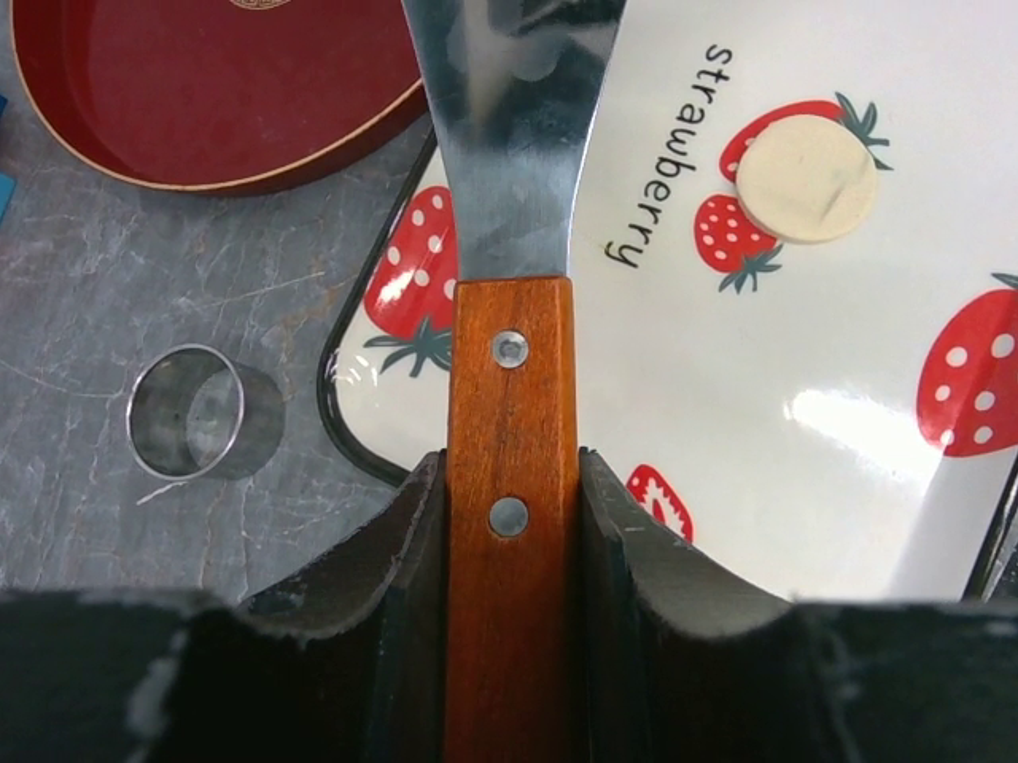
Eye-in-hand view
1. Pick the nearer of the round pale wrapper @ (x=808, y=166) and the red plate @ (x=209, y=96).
The round pale wrapper
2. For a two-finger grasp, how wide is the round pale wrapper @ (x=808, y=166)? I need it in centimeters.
5.4 cm
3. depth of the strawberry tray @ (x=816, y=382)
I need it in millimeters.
266 mm
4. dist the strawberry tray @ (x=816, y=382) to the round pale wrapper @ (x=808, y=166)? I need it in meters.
0.089 m
